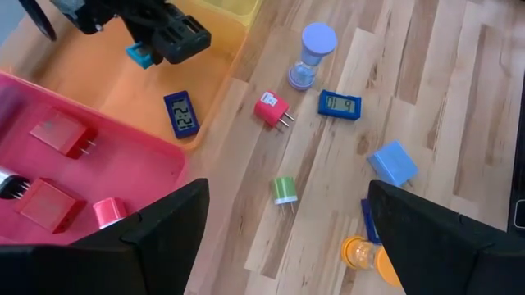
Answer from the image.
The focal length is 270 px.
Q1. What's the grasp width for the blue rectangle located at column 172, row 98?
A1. That'd be about 3cm.

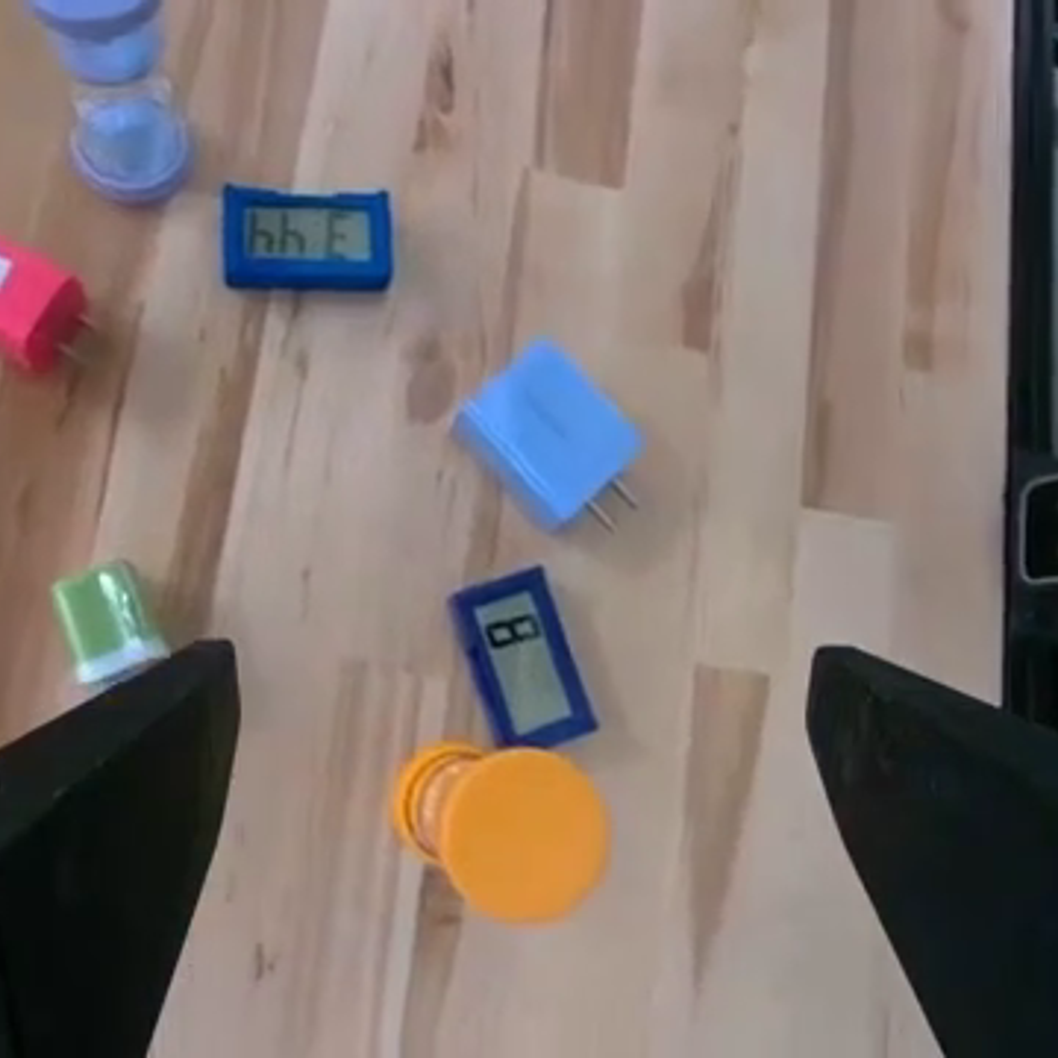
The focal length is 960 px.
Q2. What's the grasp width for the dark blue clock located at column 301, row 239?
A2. That'd be about 4cm.

